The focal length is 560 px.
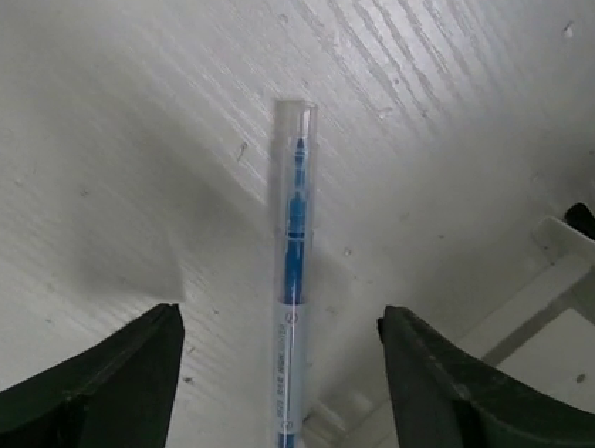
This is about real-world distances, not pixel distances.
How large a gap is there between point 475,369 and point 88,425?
64 mm

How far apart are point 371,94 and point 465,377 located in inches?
3.21

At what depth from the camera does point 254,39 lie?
0.14 m

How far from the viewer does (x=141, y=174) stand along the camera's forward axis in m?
0.14

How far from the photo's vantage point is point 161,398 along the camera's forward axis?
0.404 feet

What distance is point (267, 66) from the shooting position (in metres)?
0.14

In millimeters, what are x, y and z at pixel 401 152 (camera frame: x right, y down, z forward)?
(29, -20, 155)

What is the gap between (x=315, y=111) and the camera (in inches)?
5.71

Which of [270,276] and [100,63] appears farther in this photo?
[270,276]

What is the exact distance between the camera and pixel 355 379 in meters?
0.18

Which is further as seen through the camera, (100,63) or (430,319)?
(430,319)

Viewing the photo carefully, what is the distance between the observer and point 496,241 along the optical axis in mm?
173

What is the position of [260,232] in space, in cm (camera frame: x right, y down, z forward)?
(-1.0, 0.2, 15.5)

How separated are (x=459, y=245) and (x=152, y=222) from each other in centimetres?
9.2

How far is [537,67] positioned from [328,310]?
91mm

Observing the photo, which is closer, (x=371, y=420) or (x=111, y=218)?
(x=111, y=218)

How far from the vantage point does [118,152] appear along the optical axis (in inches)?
5.45

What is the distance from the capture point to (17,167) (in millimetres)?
135

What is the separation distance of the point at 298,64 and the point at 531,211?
8.7 cm

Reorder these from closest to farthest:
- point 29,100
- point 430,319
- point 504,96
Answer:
point 29,100 → point 504,96 → point 430,319

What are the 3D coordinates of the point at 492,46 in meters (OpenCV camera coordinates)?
(0.052, -0.047, 0.149)

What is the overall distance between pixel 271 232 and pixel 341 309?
0.115 ft

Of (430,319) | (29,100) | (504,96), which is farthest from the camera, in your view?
(430,319)
